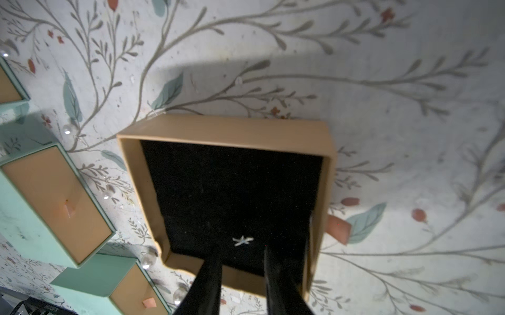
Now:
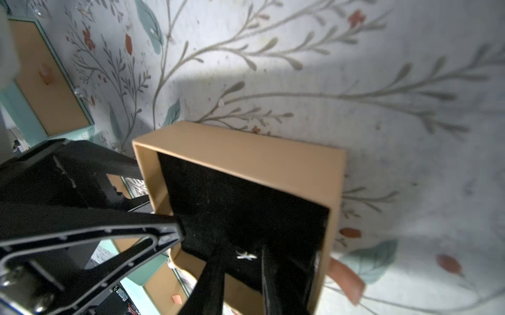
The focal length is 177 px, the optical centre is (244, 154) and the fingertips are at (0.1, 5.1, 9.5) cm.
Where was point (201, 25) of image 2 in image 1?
out of view
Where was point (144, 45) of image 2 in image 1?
[139, 2]
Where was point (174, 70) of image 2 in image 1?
[182, 39]
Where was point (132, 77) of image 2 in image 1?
[112, 40]
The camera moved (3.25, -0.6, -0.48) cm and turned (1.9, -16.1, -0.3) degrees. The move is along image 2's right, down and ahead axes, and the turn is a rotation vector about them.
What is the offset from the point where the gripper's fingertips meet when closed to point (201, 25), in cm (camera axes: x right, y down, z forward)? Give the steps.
In image 1: out of view, so can't triangulate
Estimated depth: about 7.7 cm
Right of the camera: about -1.9 cm
Down from the camera: about -5.3 cm
Offset = (right, down, depth) - fingertips = (-1.9, -5.3, 7.7) - (0.1, 5.1, 9.5) = (-2.0, -10.4, -1.8) cm
Between the fingers? no
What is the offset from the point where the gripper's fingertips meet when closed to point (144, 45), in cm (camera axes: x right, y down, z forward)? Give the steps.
In image 1: (139, 2)
Lens distortion: small
Corrected for the turn = (139, 2) rotated by (-1.9, 16.1, 0.3) degrees = (200, 27)
Disparity in x = 200 - 144 = 56 px
Pixels from centre = 200 - 244 = -44 px
Depth = (focal length * move right - pixels from centre * move ahead) / disparity = (177 * 3.25 - (-44) * (-0.48)) / 56 = (575.25 - 21.12) / 56 = 554.13 / 56 = 9.9 cm
Right of the camera: about -5.6 cm
Down from the camera: about -5.7 cm
Offset = (right, down, depth) - fingertips = (-5.6, -5.7, 9.9) - (0.1, 5.1, 9.5) = (-5.7, -10.8, 0.4) cm
Between the fingers? no
